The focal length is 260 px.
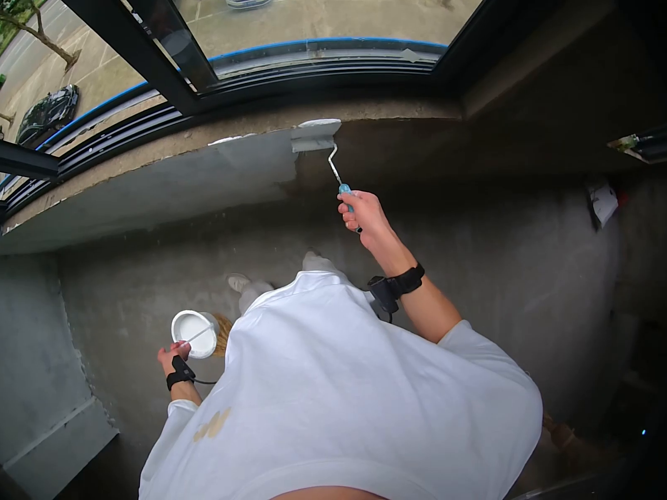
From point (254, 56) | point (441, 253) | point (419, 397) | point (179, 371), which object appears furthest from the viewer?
point (441, 253)

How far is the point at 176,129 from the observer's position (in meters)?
0.489

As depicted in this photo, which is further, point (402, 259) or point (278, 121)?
point (278, 121)

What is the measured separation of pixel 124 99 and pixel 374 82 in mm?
759

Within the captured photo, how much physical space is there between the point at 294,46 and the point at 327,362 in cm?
73.7

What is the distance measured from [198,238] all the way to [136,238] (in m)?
0.559

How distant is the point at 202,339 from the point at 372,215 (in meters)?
0.747

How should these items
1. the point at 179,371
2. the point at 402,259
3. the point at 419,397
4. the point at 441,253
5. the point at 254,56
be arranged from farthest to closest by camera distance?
the point at 441,253 > the point at 254,56 > the point at 179,371 > the point at 402,259 > the point at 419,397

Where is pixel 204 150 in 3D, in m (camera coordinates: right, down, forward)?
(-0.312, -0.245, 0.534)

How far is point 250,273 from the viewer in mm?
1627

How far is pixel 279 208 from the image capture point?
5.539 ft

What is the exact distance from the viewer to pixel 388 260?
1.470ft

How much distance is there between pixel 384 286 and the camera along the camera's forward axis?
44.8cm

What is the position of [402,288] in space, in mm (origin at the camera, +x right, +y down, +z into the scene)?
(123, 68, 442)

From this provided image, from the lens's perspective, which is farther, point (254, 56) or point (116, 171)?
point (254, 56)

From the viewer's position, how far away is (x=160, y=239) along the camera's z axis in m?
1.593

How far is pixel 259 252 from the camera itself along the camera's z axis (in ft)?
5.449

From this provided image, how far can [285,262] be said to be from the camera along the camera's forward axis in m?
1.652

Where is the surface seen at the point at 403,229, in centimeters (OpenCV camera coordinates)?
(53.3, -14.8, 189.7)

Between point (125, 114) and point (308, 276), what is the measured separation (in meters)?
0.725

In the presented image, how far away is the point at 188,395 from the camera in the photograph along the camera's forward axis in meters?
0.443

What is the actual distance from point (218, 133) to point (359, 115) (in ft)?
1.116
